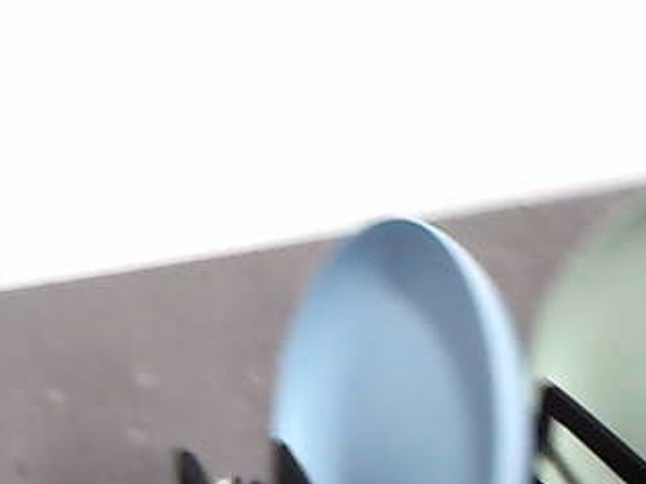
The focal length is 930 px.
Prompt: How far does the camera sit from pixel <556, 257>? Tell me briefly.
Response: That's 81.5 cm.

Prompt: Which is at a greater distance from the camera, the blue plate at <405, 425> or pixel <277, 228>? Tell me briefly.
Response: Pixel <277, 228>, by depth.

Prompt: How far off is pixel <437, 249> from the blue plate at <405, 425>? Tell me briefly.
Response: Best guess: 9.4 cm.

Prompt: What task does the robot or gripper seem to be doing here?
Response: It seems to be handling or approaching dishes, perhaps to load or unload a rack.

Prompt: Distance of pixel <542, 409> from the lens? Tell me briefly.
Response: The camera is 52.0 cm from pixel <542, 409>.

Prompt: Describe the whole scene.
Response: A light blue plate or shallow dish stands upright near the bottom of the view, with a pale green rounded item partly visible at the right edge. Dark pointed tips and a black bar show near the bottom and right. Behind them is a grey-brown surface, with a bright white area above it.

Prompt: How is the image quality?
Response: Blurry, with an overexposed white area at the top.

